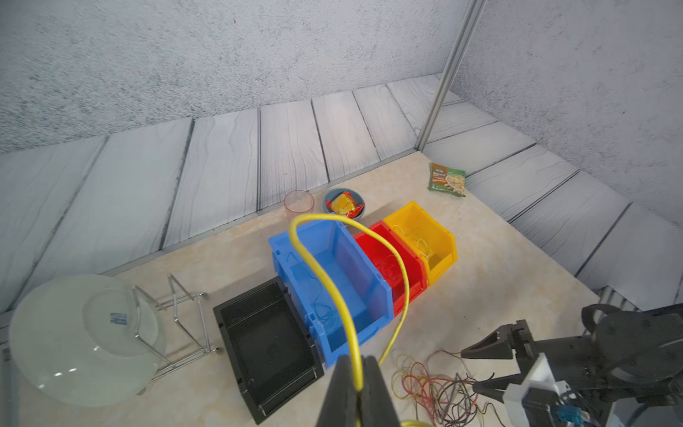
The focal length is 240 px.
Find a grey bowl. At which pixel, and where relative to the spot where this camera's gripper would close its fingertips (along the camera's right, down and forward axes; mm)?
(331, 197), offset (-51, -124, 566)

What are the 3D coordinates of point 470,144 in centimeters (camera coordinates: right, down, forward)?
(41.6, -26.4, 82.2)

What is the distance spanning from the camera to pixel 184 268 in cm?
50.8

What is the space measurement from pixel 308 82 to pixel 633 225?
2.803 feet

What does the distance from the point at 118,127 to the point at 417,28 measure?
0.675 metres

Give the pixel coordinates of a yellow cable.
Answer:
[323, 281]

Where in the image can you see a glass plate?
(74, 332)

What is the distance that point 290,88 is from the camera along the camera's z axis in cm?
49.2

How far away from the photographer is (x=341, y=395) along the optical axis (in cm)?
6.9

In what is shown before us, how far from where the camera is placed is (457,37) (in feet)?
2.295

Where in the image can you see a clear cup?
(299, 204)

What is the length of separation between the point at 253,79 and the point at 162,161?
0.208 meters

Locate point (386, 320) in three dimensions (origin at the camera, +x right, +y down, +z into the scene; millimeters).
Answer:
(70, 168, 456)

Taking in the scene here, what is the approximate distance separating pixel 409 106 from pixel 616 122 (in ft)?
1.654

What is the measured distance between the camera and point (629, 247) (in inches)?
24.32

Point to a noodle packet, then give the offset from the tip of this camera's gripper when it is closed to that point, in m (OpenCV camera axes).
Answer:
[445, 179], offset (0.328, -0.199, 0.727)

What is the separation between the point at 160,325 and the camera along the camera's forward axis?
374 mm

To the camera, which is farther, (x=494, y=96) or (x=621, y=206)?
(x=494, y=96)

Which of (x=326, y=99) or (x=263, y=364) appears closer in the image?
(x=263, y=364)

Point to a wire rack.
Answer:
(177, 317)

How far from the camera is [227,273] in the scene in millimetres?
518

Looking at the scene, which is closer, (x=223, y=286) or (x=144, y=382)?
(x=144, y=382)

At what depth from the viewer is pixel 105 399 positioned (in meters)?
0.262
